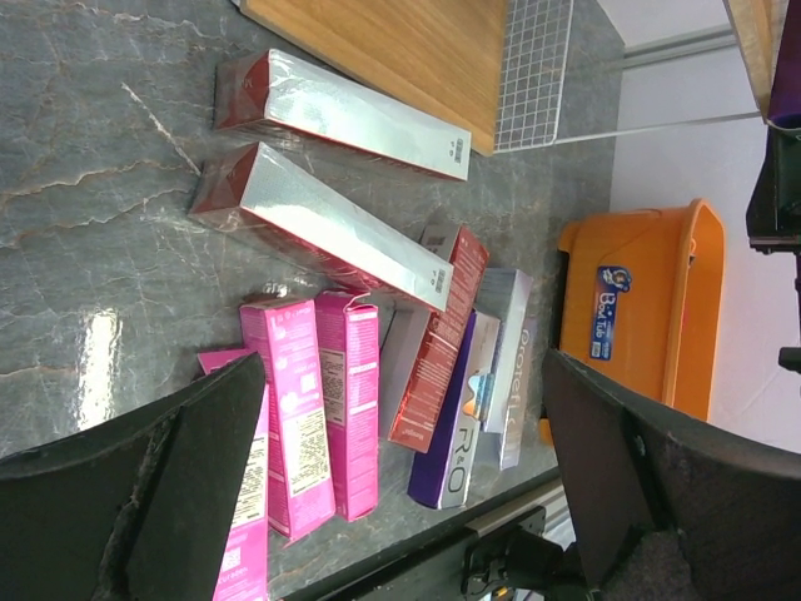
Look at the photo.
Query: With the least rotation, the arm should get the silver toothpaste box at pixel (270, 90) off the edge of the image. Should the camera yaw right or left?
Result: right
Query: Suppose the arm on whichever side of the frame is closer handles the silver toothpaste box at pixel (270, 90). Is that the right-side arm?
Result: no
